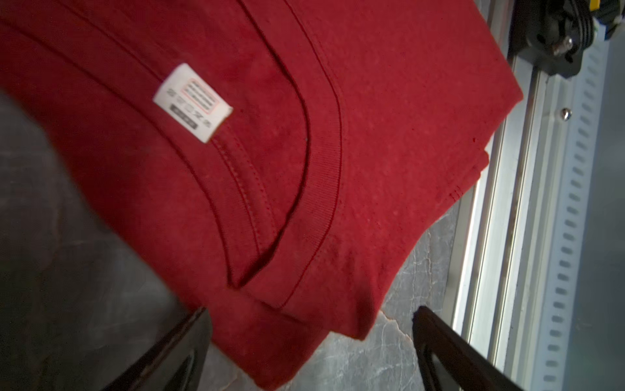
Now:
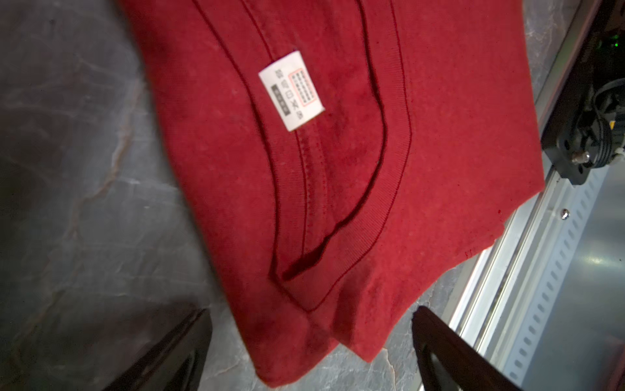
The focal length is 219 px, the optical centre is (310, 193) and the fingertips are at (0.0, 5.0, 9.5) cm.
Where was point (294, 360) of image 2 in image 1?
[283, 359]
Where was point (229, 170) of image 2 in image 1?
[154, 202]
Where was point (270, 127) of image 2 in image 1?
[184, 146]
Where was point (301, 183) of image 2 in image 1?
[235, 188]
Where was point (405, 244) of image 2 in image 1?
[372, 210]
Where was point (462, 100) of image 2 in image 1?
[386, 41]
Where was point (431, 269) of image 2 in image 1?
[411, 225]
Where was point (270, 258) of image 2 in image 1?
[225, 270]
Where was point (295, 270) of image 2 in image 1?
[250, 273]
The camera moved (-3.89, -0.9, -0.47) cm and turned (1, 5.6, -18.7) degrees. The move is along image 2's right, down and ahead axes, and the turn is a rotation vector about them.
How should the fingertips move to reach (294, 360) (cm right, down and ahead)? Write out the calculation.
In image 1: (283, 359)
Lens distortion: small
With the camera's turn undone = (283, 359) rotated by (-1, -5.6, 18.7) degrees = (206, 348)
Disparity in x = 206 − 294 = -88 px
Pixels from centre = 206 − 310 = -104 px
Depth = (focal length × move right − pixels from centre × move ahead) ÷ disparity = (219 × (-3.89) − (-104) × (-0.47)) ÷ (-88) = (-851.91 − 48.88) ÷ (-88) = -900.79 ÷ (-88) = 10.2 cm
Right of the camera ≈ -0.8 cm
Down from the camera ≈ 7.3 cm
From the fingertips = (right, down, depth) − fingertips = (-0.8, 7.3, 10.2) − (0.0, 5.0, 9.5) = (-0.8, 2.3, 0.7) cm
Between the fingers? no
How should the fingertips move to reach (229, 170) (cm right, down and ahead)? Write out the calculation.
In image 1: (154, 202)
Lens distortion: small
With the camera's turn undone = (154, 202) rotated by (-1, -5.6, 18.7) degrees = (125, 149)
Disparity in x = 125 − 229 = -104 px
Pixels from centre = 125 − 310 = -185 px
Depth = (focal length × move right − pixels from centre × move ahead) ÷ disparity = (219 × (-3.89) − (-185) × (-0.47)) ÷ (-104) = (-851.91 − 86.95) ÷ (-104) = -938.86 ÷ (-104) = 9.0 cm
Right of the camera = (x − centre x) × depth ÷ focal length = (229 − 310) × 9.0 ÷ 219 = -3.3 cm
Down from the camera = (y − centre y) × depth ÷ focal length = (170 − 193) × 9.0 ÷ 219 = -0.9 cm
From the fingertips = (right, down, depth) − fingertips = (-3.3, -0.9, 9.0) − (0.0, 5.0, 9.5) = (-3.3, -5.9, -0.5) cm
Between the fingers? no
